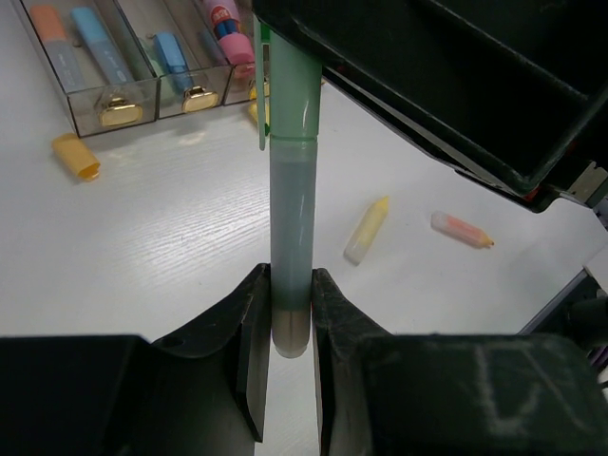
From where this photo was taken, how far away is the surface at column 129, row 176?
About 14.2 in.

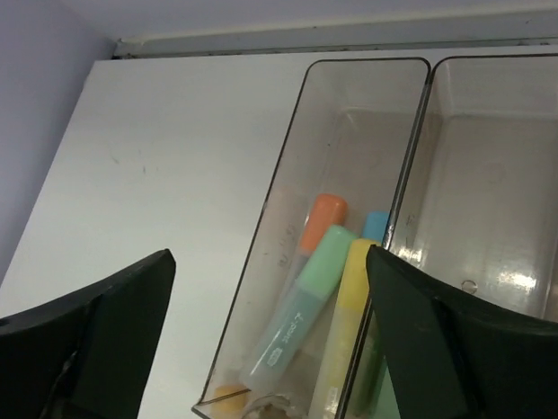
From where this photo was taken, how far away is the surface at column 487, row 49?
About 9.9 in.

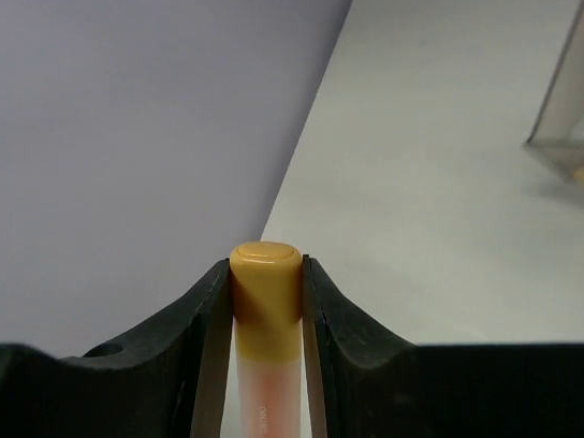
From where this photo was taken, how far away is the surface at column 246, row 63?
About 23.3 in.

